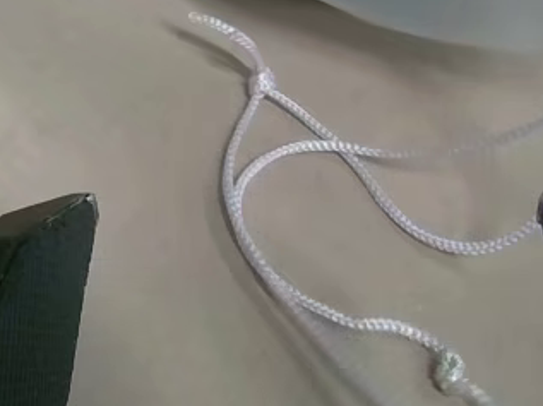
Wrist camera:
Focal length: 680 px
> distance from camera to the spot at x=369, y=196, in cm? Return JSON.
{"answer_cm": 18.1}
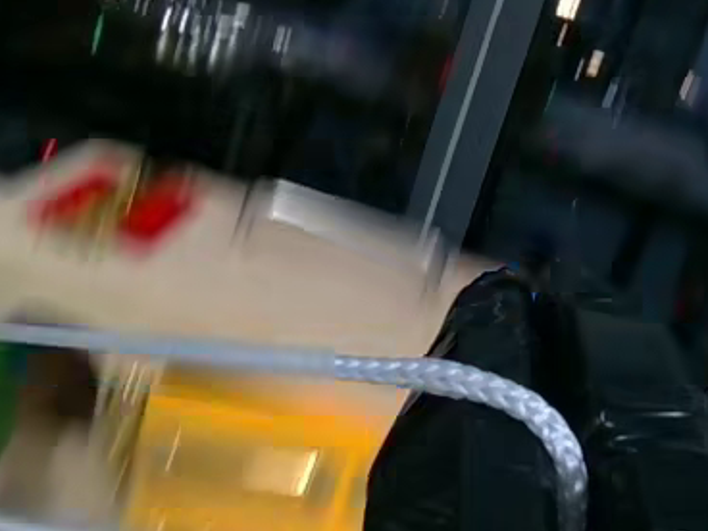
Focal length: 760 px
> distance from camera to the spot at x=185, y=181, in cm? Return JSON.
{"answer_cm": 41.0}
